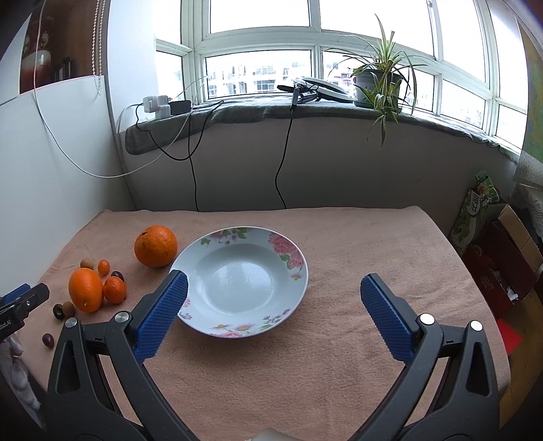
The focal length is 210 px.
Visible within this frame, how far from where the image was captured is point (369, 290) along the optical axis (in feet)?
0.309

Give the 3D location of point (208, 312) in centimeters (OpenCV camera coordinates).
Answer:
(-7.5, 11.0, 22.4)

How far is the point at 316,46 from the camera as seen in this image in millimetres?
857

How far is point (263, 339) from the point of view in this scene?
0.203 meters

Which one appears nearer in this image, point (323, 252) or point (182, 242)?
point (323, 252)

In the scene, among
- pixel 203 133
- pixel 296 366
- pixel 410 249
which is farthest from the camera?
pixel 203 133

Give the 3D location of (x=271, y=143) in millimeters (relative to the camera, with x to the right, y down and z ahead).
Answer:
(-1, -183, 473)

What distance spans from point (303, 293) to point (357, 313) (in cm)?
7.6

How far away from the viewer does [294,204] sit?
0.559 meters

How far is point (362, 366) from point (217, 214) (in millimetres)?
366

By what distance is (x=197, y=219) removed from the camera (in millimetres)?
401

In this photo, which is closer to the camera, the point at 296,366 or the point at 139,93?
the point at 296,366

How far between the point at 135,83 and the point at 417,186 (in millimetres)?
992

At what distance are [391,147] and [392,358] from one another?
49.0 cm

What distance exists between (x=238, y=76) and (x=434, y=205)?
1.217 metres

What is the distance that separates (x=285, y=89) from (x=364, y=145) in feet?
0.836

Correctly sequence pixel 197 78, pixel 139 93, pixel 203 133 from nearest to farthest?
1. pixel 203 133
2. pixel 139 93
3. pixel 197 78

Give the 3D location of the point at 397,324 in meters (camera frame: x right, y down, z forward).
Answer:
(0.050, 0.042, 0.065)

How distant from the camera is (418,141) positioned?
1.444 feet

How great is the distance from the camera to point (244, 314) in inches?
9.01

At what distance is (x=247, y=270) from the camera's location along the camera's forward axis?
0.287 metres

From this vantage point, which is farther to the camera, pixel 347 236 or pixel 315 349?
pixel 347 236

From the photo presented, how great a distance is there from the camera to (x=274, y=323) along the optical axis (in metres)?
0.194
